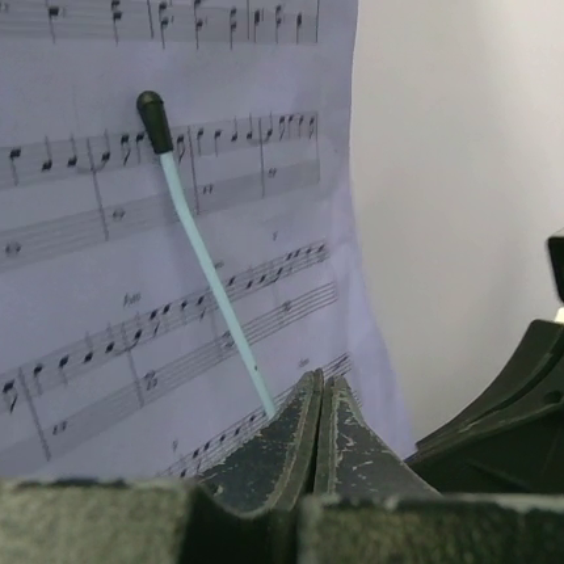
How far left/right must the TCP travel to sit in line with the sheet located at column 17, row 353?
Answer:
59 millimeters to the left.
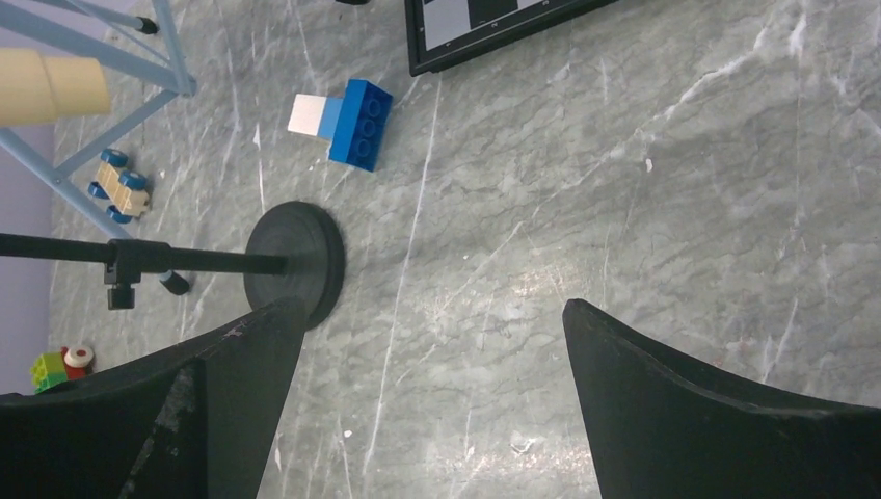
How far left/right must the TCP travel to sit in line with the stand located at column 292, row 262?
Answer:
126 millimeters to the left.
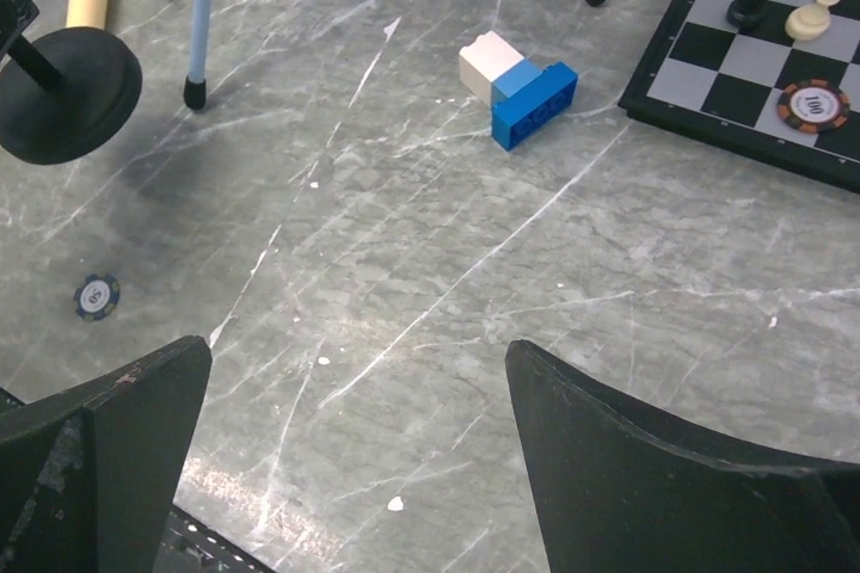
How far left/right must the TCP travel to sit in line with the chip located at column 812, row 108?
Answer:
293 millimeters to the right.
